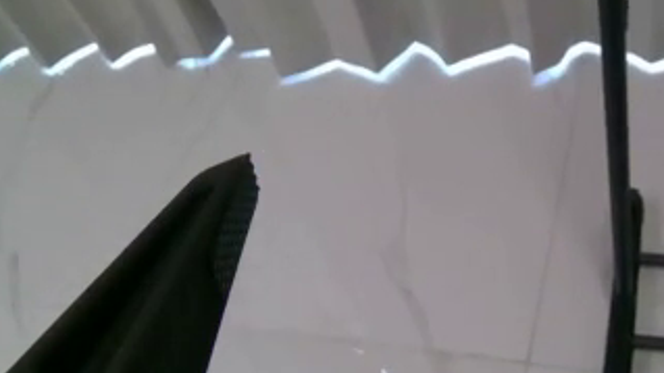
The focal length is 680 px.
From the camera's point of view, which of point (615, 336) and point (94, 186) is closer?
point (615, 336)

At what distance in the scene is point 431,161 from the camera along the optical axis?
4.007ft

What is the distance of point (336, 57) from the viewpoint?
1507 millimetres

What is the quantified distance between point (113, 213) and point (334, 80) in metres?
0.50

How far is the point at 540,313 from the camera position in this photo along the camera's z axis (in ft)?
3.14

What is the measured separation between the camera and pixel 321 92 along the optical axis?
4.711 ft

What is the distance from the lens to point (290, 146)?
53.48 inches

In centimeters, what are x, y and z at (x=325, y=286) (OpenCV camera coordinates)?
(-0.5, 16.2, 111.6)

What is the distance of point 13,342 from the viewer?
125.9 centimetres

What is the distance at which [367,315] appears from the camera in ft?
3.46

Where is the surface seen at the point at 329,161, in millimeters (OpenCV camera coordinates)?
(2, -47, 1299)

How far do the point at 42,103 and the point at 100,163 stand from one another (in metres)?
0.30

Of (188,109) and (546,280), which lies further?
(188,109)

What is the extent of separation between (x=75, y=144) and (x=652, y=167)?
1184 millimetres

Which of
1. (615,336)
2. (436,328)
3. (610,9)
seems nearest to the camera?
(610,9)

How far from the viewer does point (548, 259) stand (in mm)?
1010

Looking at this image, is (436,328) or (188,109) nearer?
(436,328)

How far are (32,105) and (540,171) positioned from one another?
3.907 feet

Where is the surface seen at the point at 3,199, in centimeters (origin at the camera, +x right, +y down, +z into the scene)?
(-65.6, 2.6, 152.1)

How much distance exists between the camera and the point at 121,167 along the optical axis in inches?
57.93

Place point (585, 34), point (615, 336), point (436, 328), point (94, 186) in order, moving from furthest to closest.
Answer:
1. point (94, 186)
2. point (585, 34)
3. point (436, 328)
4. point (615, 336)

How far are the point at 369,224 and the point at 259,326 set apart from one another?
246 millimetres

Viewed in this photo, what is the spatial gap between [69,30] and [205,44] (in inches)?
14.05
